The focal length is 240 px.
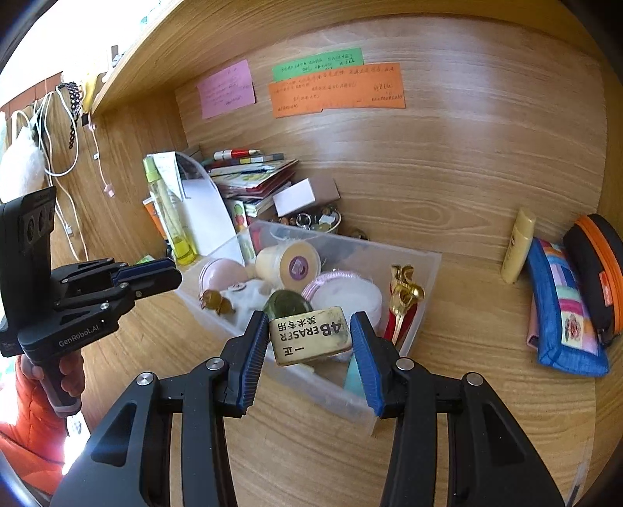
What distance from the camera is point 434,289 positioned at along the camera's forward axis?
10.98 inches

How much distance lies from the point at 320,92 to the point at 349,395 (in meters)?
0.360

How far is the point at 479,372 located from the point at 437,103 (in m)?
0.310

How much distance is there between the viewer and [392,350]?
8.6 cm

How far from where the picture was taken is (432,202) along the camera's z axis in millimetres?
305

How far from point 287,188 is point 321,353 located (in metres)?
0.270

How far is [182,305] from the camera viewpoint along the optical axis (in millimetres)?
336

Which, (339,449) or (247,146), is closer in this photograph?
(339,449)

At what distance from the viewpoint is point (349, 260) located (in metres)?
0.283

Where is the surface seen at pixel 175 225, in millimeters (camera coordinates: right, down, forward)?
(-247, -61, 397)

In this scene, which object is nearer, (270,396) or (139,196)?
(270,396)

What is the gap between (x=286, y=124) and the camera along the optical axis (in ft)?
1.136

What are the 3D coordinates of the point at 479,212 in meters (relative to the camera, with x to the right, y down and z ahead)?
(0.241, -0.065, 0.271)

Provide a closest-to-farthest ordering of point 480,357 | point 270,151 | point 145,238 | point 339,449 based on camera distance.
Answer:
point 339,449 → point 480,357 → point 270,151 → point 145,238

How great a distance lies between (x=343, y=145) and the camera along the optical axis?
32.5 cm

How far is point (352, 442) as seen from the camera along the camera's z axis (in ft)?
0.510

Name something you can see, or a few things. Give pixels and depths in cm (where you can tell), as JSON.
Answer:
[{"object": "eraser", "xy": [309, 335], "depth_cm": 11.5}, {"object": "clear bin", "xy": [421, 269]}]

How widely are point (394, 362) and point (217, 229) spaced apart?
0.362m
